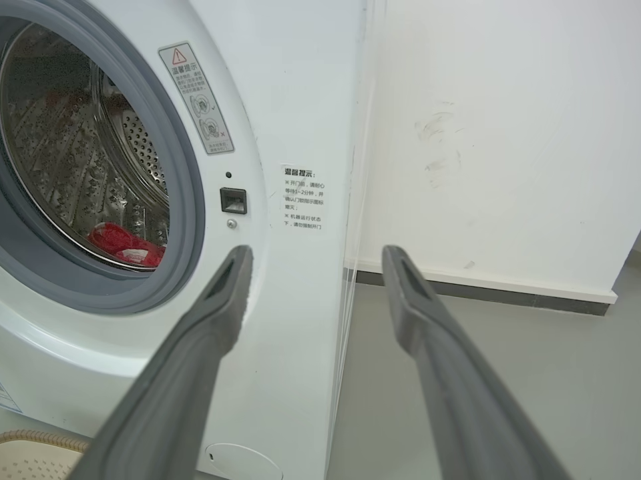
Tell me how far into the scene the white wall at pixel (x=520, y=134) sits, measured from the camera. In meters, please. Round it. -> 0.72 m
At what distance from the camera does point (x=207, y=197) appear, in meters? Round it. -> 0.28 m
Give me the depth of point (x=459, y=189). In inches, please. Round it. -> 32 in
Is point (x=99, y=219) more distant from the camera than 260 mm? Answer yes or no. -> Yes
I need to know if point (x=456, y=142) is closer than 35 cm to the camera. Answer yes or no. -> No
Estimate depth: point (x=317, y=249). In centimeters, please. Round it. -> 26 cm
